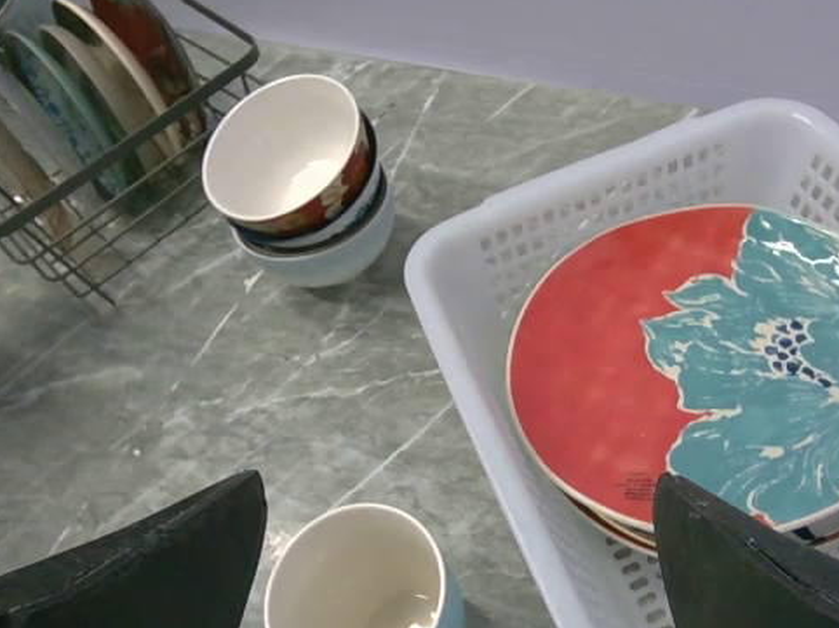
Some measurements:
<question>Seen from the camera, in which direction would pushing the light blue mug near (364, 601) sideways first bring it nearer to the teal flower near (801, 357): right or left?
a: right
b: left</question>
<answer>a</answer>
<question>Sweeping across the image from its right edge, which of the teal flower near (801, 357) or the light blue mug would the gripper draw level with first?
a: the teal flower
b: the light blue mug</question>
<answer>a</answer>
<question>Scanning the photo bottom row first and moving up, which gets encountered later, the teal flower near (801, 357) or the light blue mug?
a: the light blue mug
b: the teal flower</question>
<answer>b</answer>
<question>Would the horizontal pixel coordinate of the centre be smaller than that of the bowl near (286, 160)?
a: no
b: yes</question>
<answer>a</answer>
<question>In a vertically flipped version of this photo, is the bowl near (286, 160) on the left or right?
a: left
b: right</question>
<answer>a</answer>
